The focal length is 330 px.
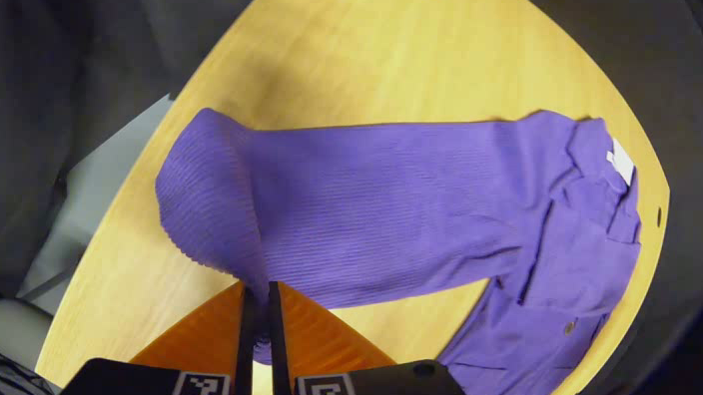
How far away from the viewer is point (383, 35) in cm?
28.1

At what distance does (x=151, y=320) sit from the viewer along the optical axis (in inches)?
7.58

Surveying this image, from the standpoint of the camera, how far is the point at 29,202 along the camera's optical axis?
44.7 centimetres

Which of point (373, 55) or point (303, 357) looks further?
point (373, 55)

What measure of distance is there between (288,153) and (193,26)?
636 mm

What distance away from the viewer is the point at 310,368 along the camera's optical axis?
0.083 meters

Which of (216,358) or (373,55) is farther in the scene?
(373,55)

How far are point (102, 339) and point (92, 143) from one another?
0.805 metres

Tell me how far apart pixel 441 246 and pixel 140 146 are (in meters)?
0.883

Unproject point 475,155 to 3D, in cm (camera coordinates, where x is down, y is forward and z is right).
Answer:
(-4.3, 29.8, 12.5)

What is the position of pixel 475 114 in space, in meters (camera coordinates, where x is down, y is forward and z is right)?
(-0.091, 0.307, 0.135)

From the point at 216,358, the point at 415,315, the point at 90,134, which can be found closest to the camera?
the point at 216,358

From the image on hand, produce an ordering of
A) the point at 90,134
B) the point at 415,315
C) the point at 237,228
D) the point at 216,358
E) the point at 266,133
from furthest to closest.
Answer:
the point at 90,134 > the point at 415,315 > the point at 266,133 > the point at 237,228 > the point at 216,358

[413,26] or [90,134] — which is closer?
[413,26]

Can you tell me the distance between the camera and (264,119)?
236mm

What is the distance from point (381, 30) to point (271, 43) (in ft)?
0.384

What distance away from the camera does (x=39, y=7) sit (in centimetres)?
22.0

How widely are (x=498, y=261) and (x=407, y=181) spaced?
143 mm

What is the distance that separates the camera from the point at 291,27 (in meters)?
0.251

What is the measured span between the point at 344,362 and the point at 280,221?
0.154 meters

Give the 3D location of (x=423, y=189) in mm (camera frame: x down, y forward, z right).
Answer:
(-7, 274, 63)

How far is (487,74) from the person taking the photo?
0.323m

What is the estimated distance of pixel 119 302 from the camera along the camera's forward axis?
0.185 meters
